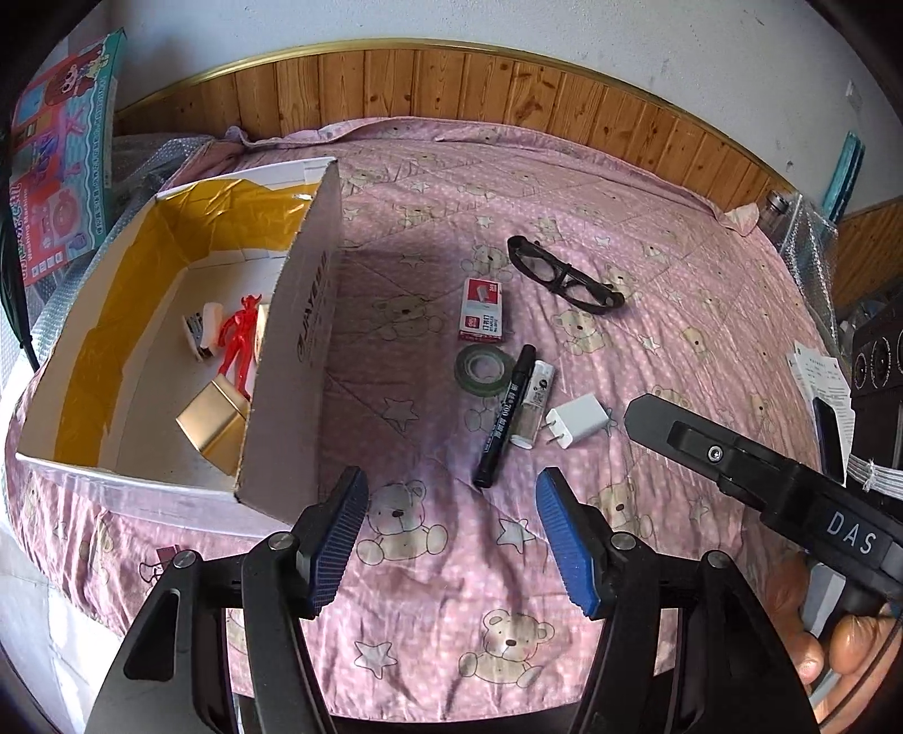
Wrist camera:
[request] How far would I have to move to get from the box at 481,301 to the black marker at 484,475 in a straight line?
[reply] The distance is about 0.163 m.
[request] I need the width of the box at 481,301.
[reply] About 0.038 m across.
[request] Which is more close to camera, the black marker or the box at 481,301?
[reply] Looks like the black marker.
